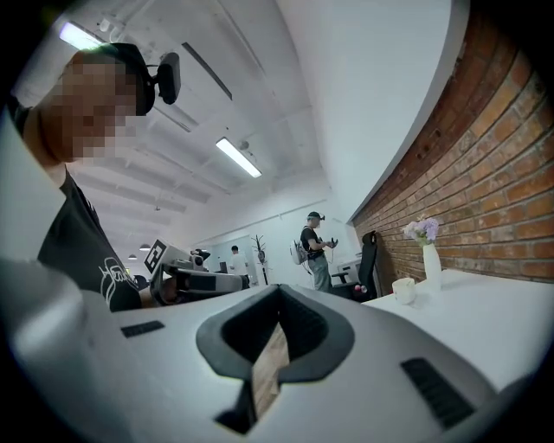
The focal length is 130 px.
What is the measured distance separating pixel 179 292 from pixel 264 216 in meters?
3.397

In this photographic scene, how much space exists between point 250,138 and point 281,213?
188.3 cm

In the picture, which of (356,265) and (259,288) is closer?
(259,288)

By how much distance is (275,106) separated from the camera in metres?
1.602

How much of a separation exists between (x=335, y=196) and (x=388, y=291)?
7.405 ft

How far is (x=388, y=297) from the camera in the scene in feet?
1.630

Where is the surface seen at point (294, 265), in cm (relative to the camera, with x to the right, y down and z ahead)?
(36.1, 101.1, 296.4)

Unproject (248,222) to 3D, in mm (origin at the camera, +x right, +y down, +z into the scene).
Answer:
(-893, 17, 3649)

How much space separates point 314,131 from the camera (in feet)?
7.208

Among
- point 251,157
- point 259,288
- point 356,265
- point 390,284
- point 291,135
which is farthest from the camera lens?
point 251,157

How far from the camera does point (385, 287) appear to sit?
1.399 meters

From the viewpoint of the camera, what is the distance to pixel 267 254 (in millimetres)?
3261

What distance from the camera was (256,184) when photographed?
377.2 centimetres

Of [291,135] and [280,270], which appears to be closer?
[291,135]

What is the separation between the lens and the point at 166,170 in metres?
2.247

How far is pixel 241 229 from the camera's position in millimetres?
3696

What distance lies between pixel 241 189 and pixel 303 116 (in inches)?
108.22
